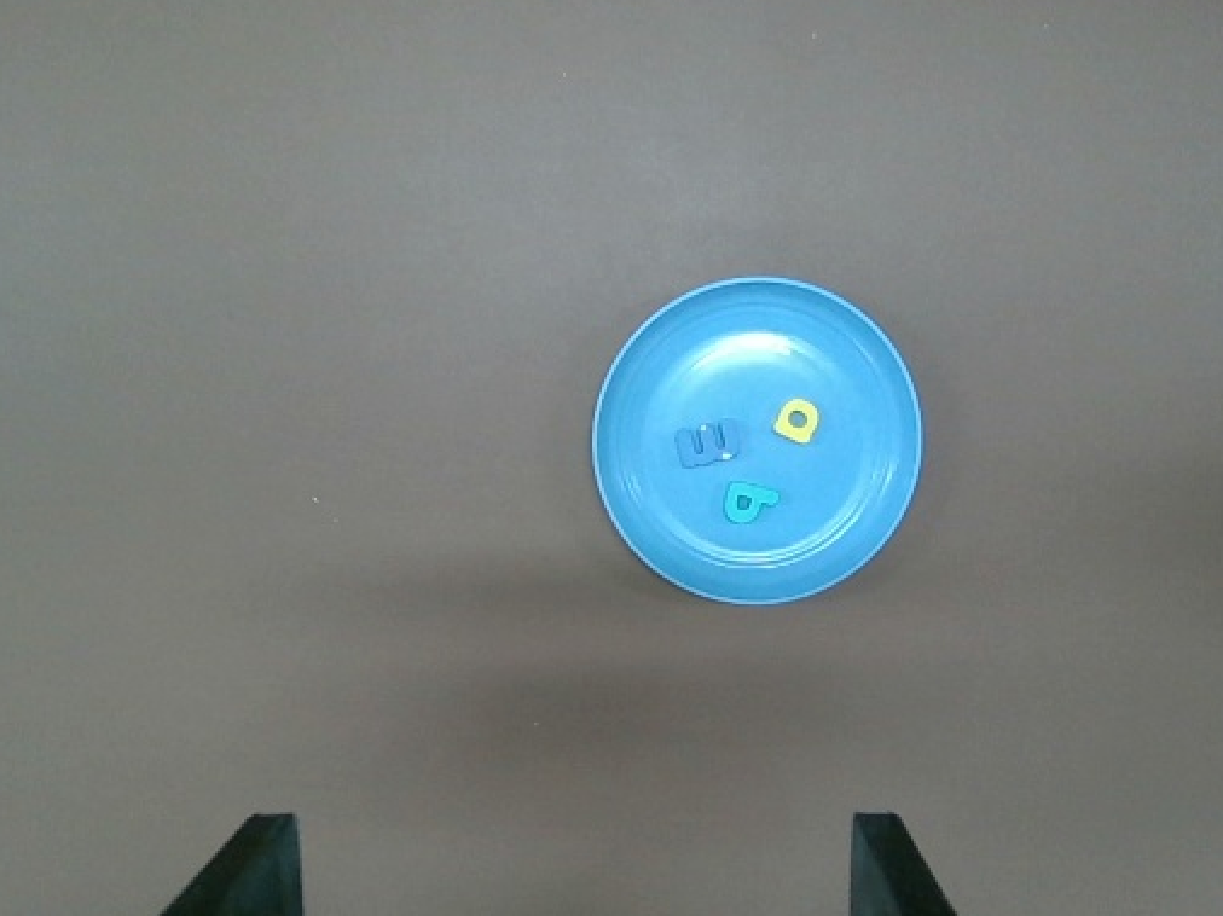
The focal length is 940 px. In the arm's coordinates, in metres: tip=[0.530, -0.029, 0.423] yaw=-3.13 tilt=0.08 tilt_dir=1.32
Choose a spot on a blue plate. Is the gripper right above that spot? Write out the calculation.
Blue plate: at (656, 520)
Where the gripper would land: (635, 471)
Error right in the picture ≈ 0.012 m
Error up in the picture ≈ -0.030 m
Picture right, in the arm's axes = (cos(yaw), sin(yaw)) = (cos(-3.13), sin(-3.13)) = (-1.000, -0.012)
Picture up, in the arm's axes = (-sin(yaw), cos(yaw)) = (0.012, -1.000)
Move = error right × picture right + error up × picture up = 0.012 × (-1.000, -0.012) + (-0.030) × (0.012, -1.000) = (-0.012, 0.030) m
New position = tip + move = (0.530, -0.029) + (-0.012, 0.030) = (0.518, 0.001) m
Length of the move = √((-0.012)² + 0.030²) = 0.032 m
Lined up (within 0.02 m)? 0.032 ≥ 0.02, so no
